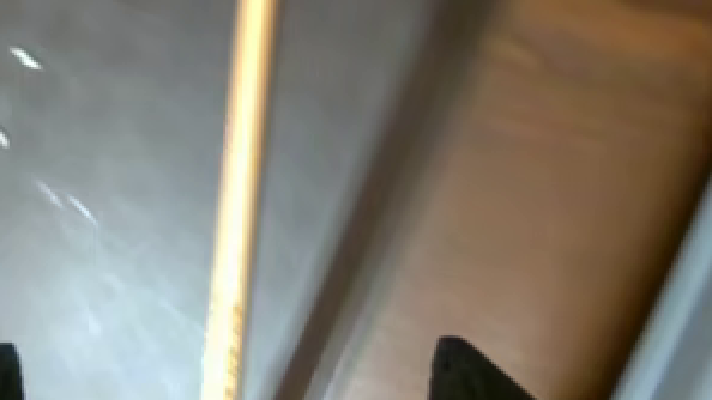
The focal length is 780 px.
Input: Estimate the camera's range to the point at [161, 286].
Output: 8.8 in or so.
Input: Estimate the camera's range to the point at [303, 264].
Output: 8.7 in or so.
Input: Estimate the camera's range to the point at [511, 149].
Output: 8.5 in or so.
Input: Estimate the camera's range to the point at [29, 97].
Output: 8.2 in or so.
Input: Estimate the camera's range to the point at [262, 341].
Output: 9.0 in or so.
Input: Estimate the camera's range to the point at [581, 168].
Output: 8.6 in or so.
